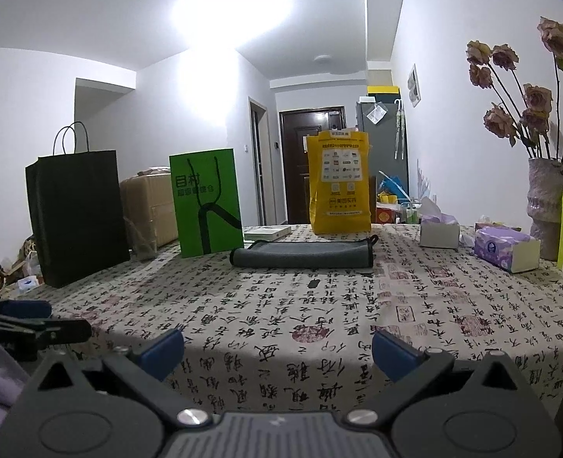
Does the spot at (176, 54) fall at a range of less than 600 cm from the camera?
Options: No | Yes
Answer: Yes
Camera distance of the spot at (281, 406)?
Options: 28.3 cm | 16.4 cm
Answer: 28.3 cm
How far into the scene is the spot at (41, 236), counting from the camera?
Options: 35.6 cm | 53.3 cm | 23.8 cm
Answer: 53.3 cm
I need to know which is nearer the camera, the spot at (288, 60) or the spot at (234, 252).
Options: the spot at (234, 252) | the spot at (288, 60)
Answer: the spot at (234, 252)
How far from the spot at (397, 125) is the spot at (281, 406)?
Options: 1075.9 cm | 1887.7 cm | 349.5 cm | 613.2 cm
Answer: 349.5 cm
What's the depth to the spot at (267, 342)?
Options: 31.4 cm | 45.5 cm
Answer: 31.4 cm
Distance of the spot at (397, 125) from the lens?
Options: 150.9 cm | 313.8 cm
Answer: 313.8 cm
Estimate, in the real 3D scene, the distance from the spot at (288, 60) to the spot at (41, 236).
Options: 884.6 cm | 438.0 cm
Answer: 438.0 cm
